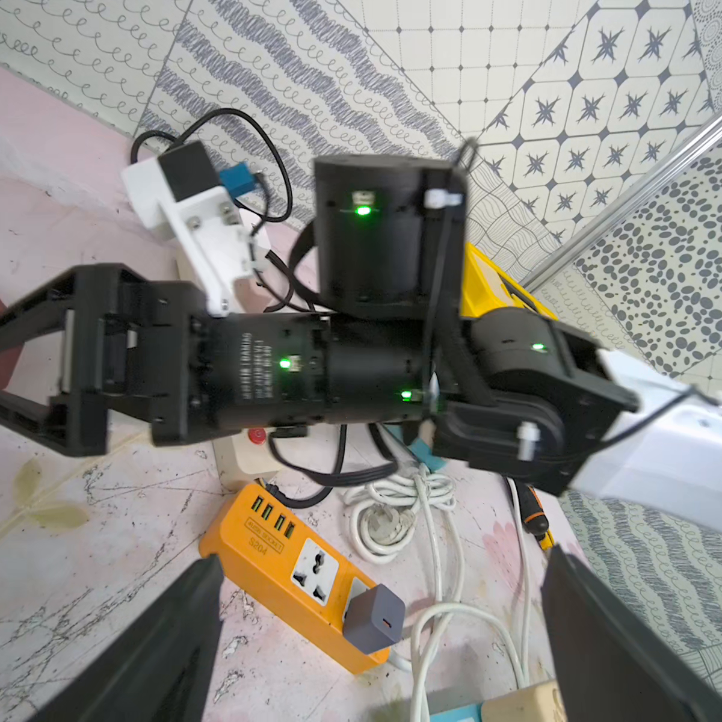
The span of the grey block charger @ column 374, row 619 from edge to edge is 4.8 cm.
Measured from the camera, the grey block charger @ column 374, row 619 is 27.7 cm away.
